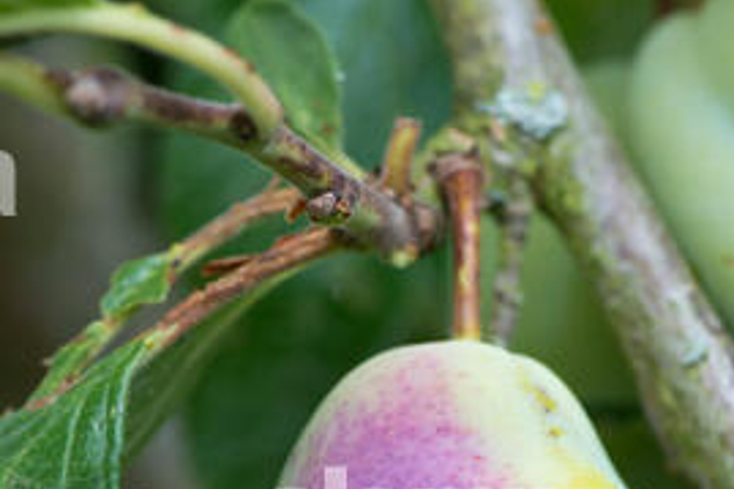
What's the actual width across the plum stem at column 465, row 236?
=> 0.002 m
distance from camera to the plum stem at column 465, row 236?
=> Roughly 0.219 m from the viewpoint.
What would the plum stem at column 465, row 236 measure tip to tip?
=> 0.016 m end to end.
